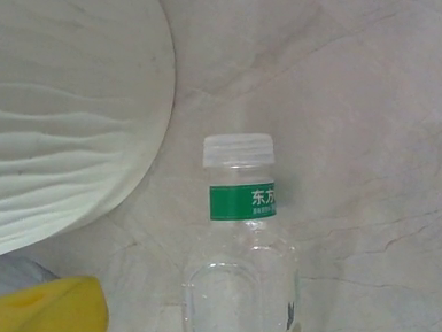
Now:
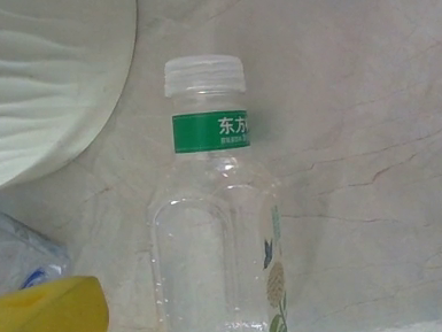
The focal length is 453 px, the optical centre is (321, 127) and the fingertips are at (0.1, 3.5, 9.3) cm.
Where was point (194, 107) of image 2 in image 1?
[230, 179]
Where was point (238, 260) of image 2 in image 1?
[264, 321]
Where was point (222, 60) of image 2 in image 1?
[256, 138]
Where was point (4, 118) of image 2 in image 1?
[62, 185]
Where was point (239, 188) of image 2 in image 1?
[264, 252]
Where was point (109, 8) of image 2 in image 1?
[154, 83]
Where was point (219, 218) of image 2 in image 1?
[248, 281]
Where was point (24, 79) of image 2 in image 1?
[83, 151]
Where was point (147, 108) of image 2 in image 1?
[179, 171]
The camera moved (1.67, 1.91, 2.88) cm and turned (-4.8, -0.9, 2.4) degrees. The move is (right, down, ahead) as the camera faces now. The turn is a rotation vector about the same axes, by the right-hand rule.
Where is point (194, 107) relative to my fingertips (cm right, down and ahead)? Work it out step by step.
Match in image 1: (230, 179)
Lens distortion: small
Without the rotation = (230, 179) rotated by (4.8, 0.9, -2.4) degrees = (239, 144)
Shift in x = 239 - 194 = 45 px
Pixels from centre = 239 - 321 = -82 px
Depth = (focal length * move right - pixels from centre * move ahead) / shift = (453 * 1.67 - (-82) * 2.88) / 45 = (756.51 - (-236.16)) / 45 = 992.67 / 45 = 22.1 cm
Right of the camera = (x - centre x) * depth / focal length = (194 - 321) * 22.1 / 453 = -6.2 cm
Down from the camera = (y - centre y) * depth / focal length = (107 - 127) * 22.1 / 453 = -1.0 cm
From the fingertips = (right, down, depth) - fingertips = (-6.2, -1.0, 22.1) - (0.1, 3.5, 9.3) = (-6.3, -4.5, 12.8) cm
Between the fingers? no
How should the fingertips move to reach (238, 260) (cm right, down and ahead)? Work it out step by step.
Match in image 1: (264, 321)
Lens distortion: small
Without the rotation = (264, 321) rotated by (4.8, 0.9, -2.4) degrees = (280, 279)
Shift in x = 280 - 238 = 42 px
Pixels from centre = 280 - 321 = -41 px
Depth = (focal length * move right - pixels from centre * move ahead) / shift = (453 * 1.67 - (-41) * 2.88) / 42 = (756.51 - (-118.08)) / 42 = 874.59 / 42 = 20.8 cm
Right of the camera = (x - centre x) * depth / focal length = (238 - 321) * 20.8 / 453 = -3.8 cm
Down from the camera = (y - centre y) * depth / focal length = (260 - 127) * 20.8 / 453 = 6.1 cm
From the fingertips = (right, down, depth) - fingertips = (-3.8, 6.1, 20.8) - (0.1, 3.5, 9.3) = (-3.9, 2.6, 11.5) cm
Between the fingers? no
